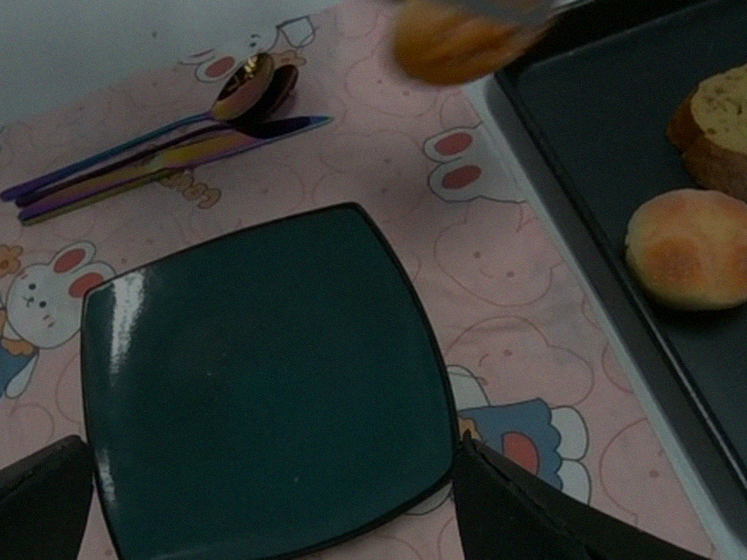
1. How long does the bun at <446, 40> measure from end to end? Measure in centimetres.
5.1 cm, roughly.
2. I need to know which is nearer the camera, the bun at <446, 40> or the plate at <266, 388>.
That's the bun.
